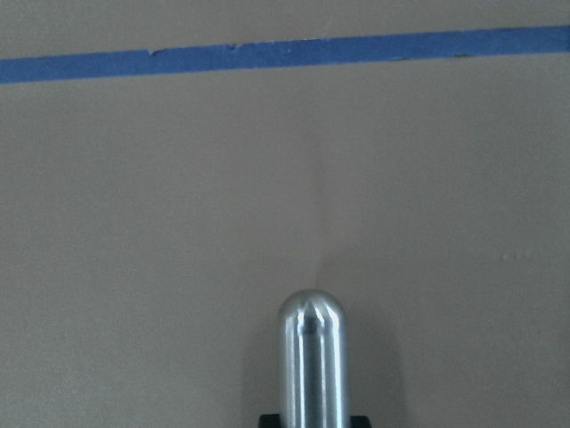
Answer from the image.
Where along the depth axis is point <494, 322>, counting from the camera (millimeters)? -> approx. 166 mm
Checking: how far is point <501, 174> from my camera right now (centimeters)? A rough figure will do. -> approx. 16 cm
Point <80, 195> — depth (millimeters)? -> approx. 170 mm
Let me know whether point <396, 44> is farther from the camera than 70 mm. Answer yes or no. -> yes
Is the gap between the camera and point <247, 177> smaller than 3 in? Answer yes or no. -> no
